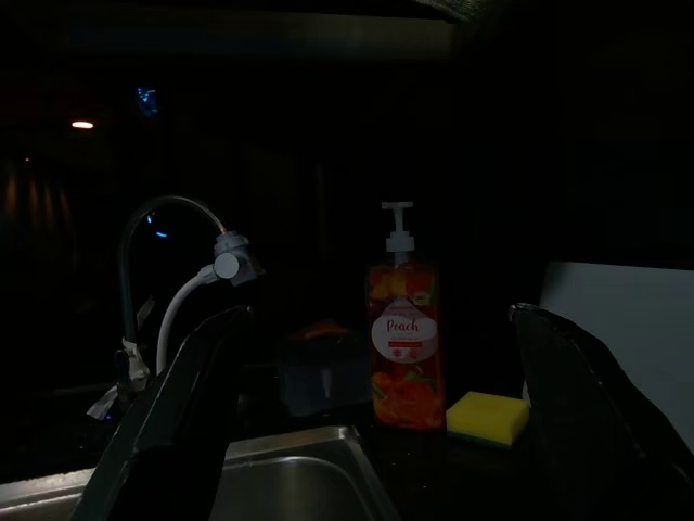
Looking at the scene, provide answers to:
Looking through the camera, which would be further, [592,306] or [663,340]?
[592,306]

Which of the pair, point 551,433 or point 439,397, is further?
point 439,397

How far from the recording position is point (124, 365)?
0.509 meters

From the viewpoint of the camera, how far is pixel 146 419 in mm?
67

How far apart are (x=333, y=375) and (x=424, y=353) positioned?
0.144 m

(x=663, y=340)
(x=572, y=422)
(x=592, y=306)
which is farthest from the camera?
(x=592, y=306)

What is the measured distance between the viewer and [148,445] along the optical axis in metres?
0.062

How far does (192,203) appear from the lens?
496mm

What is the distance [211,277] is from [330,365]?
20.5 cm

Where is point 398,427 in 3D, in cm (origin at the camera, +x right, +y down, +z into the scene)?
(6.4, 20.7, 52.0)

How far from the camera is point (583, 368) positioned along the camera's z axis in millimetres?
76

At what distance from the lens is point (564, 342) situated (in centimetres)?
8.3

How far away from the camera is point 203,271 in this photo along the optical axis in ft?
1.511

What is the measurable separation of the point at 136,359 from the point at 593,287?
1.736 feet

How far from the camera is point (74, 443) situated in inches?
20.57

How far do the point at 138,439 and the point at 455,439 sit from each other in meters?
0.488

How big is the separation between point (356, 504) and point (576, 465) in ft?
1.416

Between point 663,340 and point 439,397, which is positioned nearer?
point 663,340

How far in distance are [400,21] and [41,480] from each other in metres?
0.702

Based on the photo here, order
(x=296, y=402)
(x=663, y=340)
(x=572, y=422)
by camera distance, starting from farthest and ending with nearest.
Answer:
(x=296, y=402)
(x=663, y=340)
(x=572, y=422)

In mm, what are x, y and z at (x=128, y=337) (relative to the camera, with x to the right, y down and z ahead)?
(-263, 102, 532)

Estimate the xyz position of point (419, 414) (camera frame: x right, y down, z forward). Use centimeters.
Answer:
(8.6, 18.5, 50.1)

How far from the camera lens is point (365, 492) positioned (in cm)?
44.7
